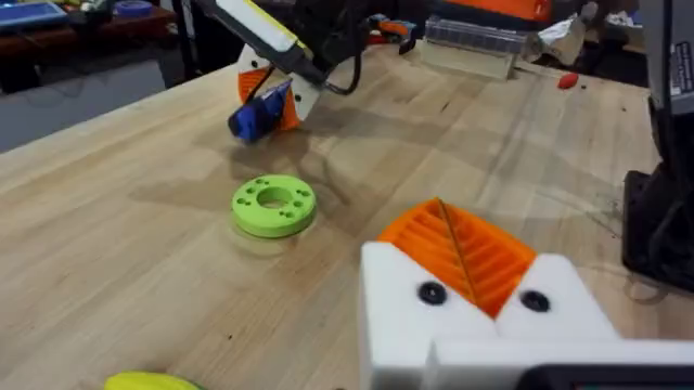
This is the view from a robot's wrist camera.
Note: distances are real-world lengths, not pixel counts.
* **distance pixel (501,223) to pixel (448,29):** 0.499 m
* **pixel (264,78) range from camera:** 0.552 m
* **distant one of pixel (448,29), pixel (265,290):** pixel (448,29)
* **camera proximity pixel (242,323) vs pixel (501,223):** pixel (242,323)
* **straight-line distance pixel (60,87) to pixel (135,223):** 1.255 m
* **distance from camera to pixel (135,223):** 0.417 m
